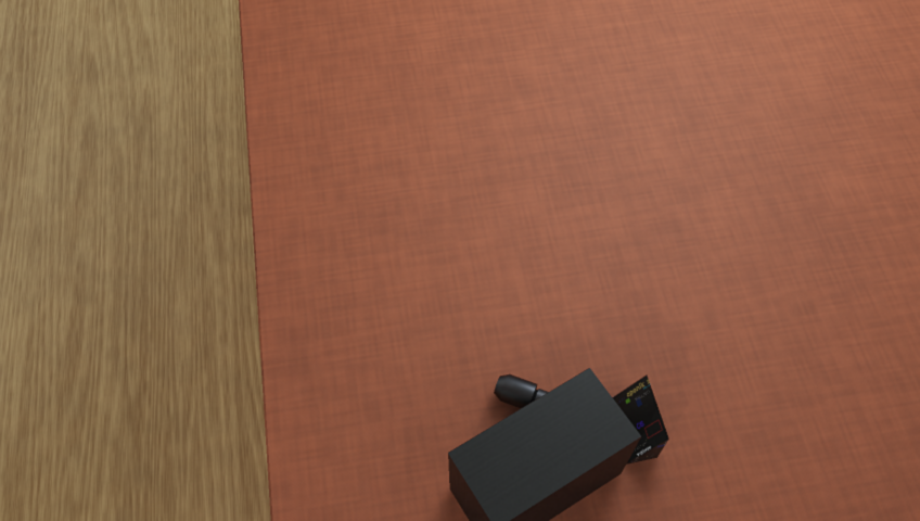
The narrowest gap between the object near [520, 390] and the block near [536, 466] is 1 cm.
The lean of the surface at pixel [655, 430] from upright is 31°.
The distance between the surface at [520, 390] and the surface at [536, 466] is 10 cm.
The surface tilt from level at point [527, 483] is 0°.
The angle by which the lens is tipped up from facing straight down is 30°.
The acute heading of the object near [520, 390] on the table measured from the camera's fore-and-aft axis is 68°.
